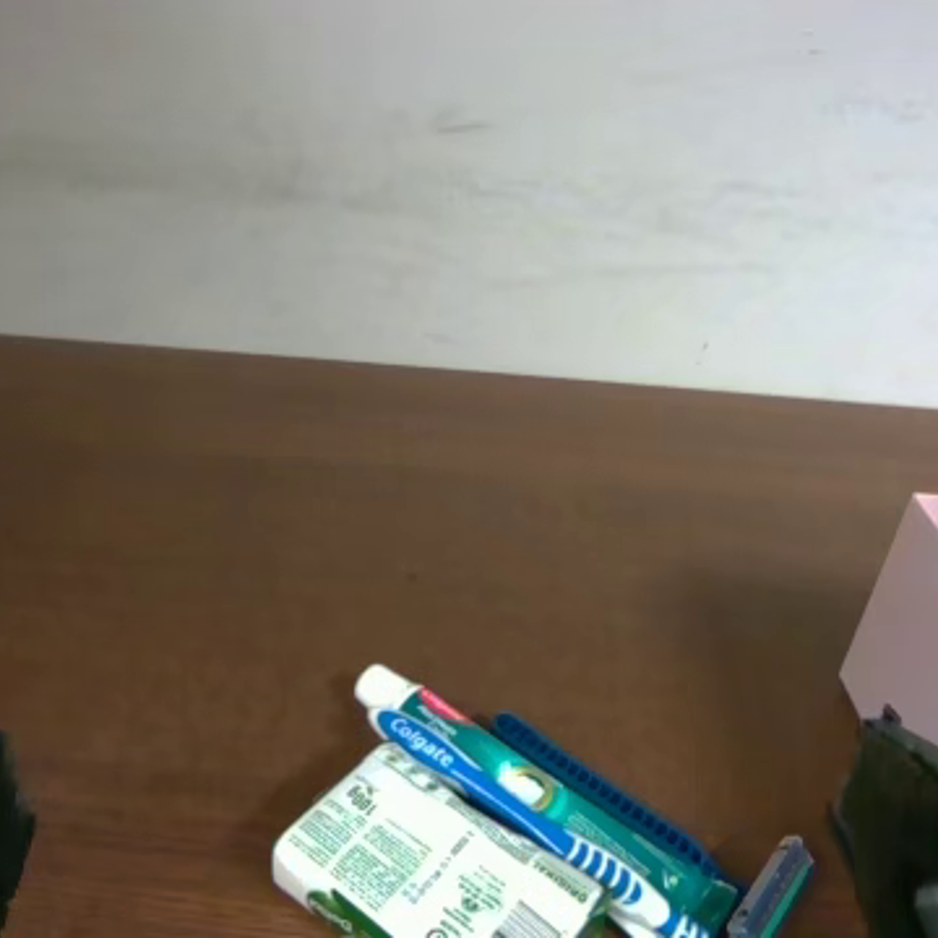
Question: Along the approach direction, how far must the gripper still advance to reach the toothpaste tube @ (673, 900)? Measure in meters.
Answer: Around 0.10 m forward.

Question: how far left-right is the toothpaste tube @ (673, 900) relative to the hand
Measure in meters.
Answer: Roughly 0.07 m right for the toothpaste tube @ (673, 900).

